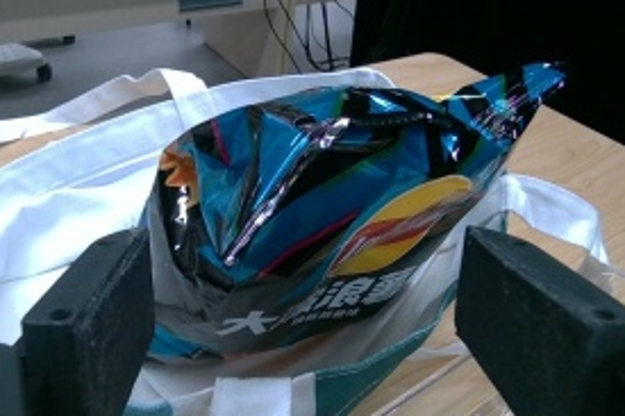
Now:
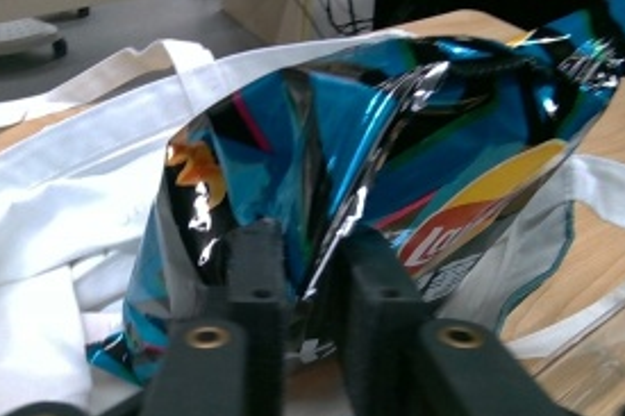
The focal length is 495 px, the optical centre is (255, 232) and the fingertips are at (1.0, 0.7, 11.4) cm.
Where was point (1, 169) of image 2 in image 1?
[12, 176]
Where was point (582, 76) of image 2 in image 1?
[491, 127]
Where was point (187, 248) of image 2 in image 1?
[168, 239]
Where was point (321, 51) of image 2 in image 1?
[302, 84]
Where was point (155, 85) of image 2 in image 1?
[154, 107]
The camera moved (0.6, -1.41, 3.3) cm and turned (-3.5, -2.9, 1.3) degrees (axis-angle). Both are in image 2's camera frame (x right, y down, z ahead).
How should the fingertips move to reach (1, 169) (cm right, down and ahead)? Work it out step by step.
Same point in image 1: (12, 176)
Lens distortion: small
Without the rotation = (12, 176) rotated by (3.5, 2.9, -1.3) degrees = (39, 152)
Parallax in x = 39 - 1 = 38 px
Pixels from centre = 39 - 255 = -216 px
Depth = (focal length * move right - pixels from centre * move ahead) / parallax = (495 * 0.6 - (-216) * 3.3) / 38 = (297 - (-712.8)) / 38 = 1009.8 / 38 = 26.6 cm
Right of the camera ≈ -13.8 cm
Down from the camera ≈ -3.4 cm
Offset = (right, down, depth) - fingertips = (-13.8, -3.4, 26.6) - (1.0, 0.7, 11.4) = (-14.8, -4.1, 15.2) cm
Between the fingers? no
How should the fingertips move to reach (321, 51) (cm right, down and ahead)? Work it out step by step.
Same point in image 1: (302, 84)
Lens distortion: small
Without the rotation = (302, 84) rotated by (3.5, 2.9, -1.3) degrees = (325, 48)
Parallax in x = 325 - 321 = 4 px, too small to triangulate
Estimated depth ≈ 28.8 cm
Right of the camera = (x - centre x) * depth / focal length = (321 - 255) * 28.8 / 495 = 3.8 cm
Down from the camera = (y - centre y) * depth / focal length = (51 - 232) * 28.8 / 495 = -10.5 cm
Offset = (right, down, depth) - fingertips = (3.8, -10.5, 28.8) - (1.0, 0.7, 11.4) = (2.8, -11.2, 17.4) cm
Between the fingers? no
